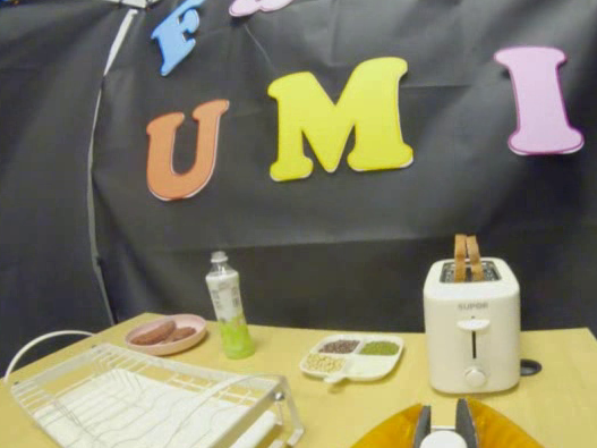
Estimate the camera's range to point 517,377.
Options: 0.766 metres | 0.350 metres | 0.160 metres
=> 0.350 metres
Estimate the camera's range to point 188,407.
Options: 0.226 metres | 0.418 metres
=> 0.418 metres
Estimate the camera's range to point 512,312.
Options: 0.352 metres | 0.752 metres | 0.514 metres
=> 0.352 metres
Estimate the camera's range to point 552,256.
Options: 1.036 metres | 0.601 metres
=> 0.601 metres
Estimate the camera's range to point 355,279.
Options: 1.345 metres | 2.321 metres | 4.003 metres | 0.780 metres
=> 0.780 metres
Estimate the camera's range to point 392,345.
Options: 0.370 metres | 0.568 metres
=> 0.568 metres
